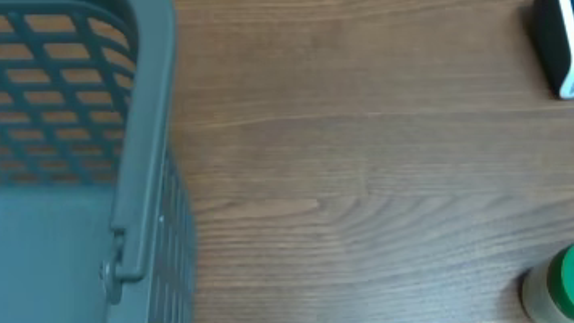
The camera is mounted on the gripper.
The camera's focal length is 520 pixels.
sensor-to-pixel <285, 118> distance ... 21.1 in.
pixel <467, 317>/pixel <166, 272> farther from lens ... Pixel <467, 317>.
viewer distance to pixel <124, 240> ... 8.3 in.
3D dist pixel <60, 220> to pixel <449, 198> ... 14.4 in.
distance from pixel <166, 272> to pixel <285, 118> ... 9.8 in.
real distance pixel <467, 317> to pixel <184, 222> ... 10.1 in.
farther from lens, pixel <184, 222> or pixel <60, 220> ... Pixel <60, 220>.
